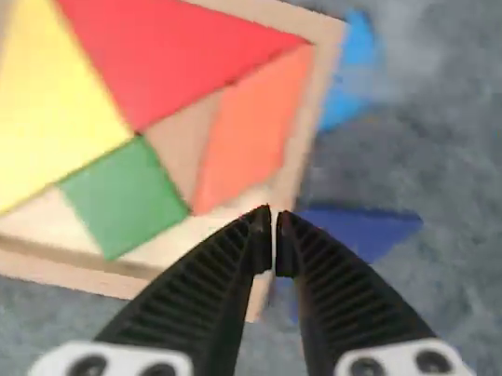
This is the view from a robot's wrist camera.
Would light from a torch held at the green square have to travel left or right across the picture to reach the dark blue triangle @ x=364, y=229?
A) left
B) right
B
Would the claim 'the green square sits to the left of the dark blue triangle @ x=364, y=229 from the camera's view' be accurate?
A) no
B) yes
B
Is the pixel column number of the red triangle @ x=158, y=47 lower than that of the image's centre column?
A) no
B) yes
B
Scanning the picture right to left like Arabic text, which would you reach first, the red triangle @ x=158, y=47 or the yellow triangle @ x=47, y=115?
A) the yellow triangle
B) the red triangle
B
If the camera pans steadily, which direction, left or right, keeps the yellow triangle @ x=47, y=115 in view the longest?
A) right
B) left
B
